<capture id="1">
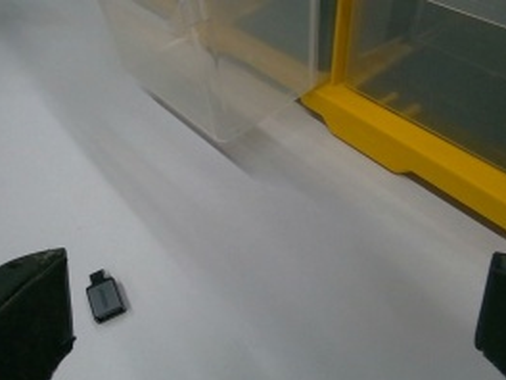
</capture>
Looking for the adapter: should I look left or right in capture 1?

Left

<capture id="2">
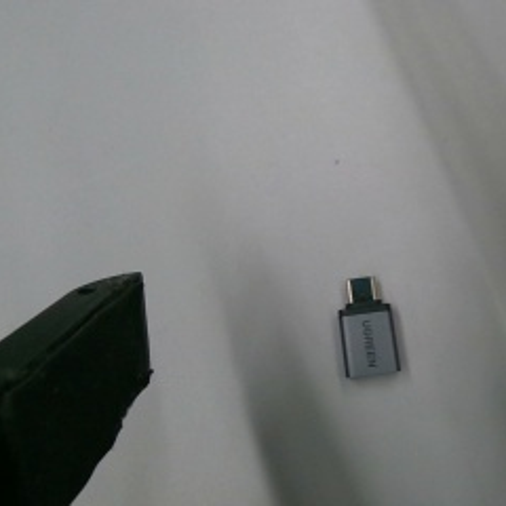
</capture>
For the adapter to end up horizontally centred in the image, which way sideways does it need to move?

Left

